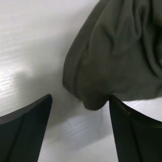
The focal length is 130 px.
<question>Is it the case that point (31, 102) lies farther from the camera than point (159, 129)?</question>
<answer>yes</answer>
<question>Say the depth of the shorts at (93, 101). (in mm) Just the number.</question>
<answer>150</answer>
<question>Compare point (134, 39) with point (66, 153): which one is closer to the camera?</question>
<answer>point (134, 39)</answer>
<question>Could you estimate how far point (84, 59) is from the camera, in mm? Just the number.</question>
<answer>145</answer>
